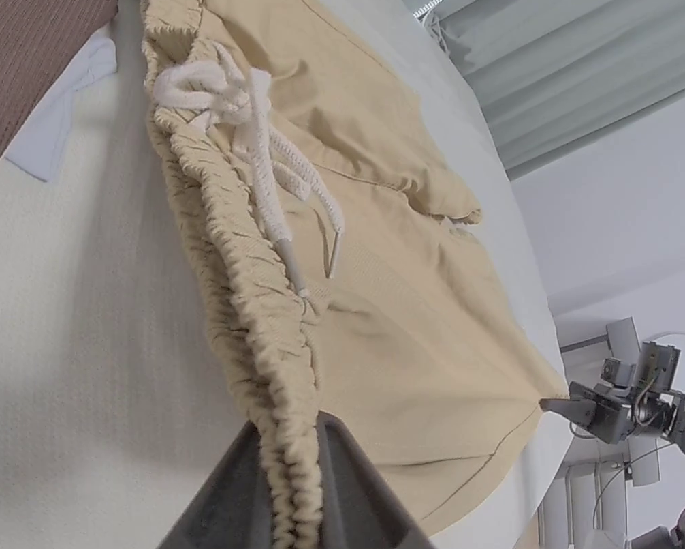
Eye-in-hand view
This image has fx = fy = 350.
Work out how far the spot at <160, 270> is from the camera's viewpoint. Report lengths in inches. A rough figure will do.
It's roughly 5 in from the lens.

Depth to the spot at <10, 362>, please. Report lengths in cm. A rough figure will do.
Its depth is about 8 cm.

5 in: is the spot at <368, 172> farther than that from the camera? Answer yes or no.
yes

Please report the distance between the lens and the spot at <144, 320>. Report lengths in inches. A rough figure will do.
Somewhere near 5 in.

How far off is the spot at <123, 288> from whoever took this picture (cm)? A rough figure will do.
Around 12 cm.

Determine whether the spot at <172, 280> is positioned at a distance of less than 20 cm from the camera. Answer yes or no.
yes

